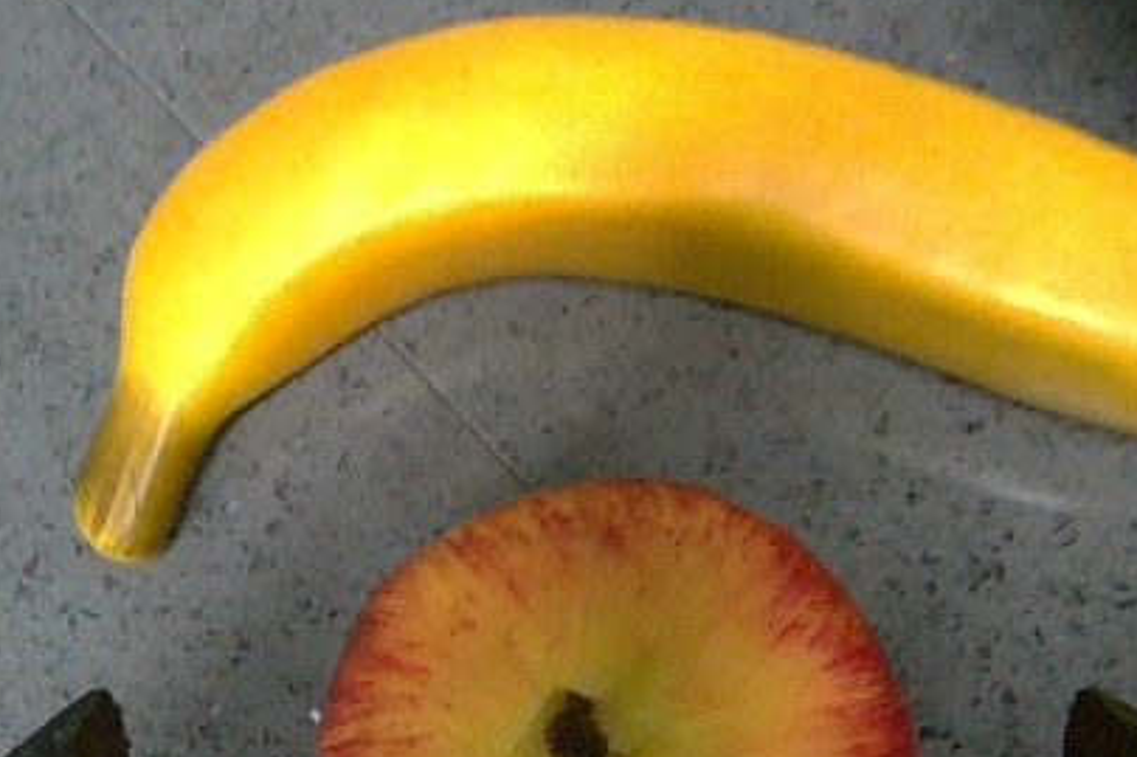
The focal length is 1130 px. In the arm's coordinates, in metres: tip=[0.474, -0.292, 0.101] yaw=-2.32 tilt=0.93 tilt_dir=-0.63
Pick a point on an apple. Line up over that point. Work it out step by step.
Apple: pixel (620, 749)
Going straight down, the gripper lands at: (576, 730)
Error right in the image: about 0.004 m
Error up in the image: about -0.002 m
Image right, in the arm's axes = (cos(yaw), sin(yaw)) = (cos(-2.32), sin(-2.32)) = (-0.681, -0.732)
Image up, in the arm's axes = (-sin(yaw), cos(yaw)) = (0.732, -0.681)
Move = error right * image right + error up * image up = 0.004 * (-0.681, -0.732) + (-0.002) * (0.732, -0.681) = (-0.004, -0.002) m
Target = tip + move = (0.474, -0.292) + (-0.004, -0.002) = (0.470, -0.294) m
Length of the move = sqrt((-0.004)^2 + (-0.002)^2) = 0.004 m
Lined up already (within 0.02 m)? 0.004 < 0.02, so yes
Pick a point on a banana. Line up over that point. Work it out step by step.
Banana: pixel (851, 195)
Going straight down, the gripper lands at: (576, 730)
Error right in the image: about 0.038 m
Error up in the image: about 0.076 m
Image right, in the arm's axes = (cos(yaw), sin(yaw)) = (cos(-2.32), sin(-2.32)) = (-0.681, -0.732)
Image up, in the arm's axes = (-sin(yaw), cos(yaw)) = (0.732, -0.681)
Move = error right * image right + error up * image up = 0.038 * (-0.681, -0.732) + 0.076 * (0.732, -0.681) = (0.030, -0.080) m
Target = tip + move = (0.474, -0.292) + (0.030, -0.080) = (0.504, -0.372) m
Length of the move = sqrt(0.030^2 + (-0.080)^2) = 0.085 m
Lined up already (within 0.02 m)? 0.085 >= 0.02, so no
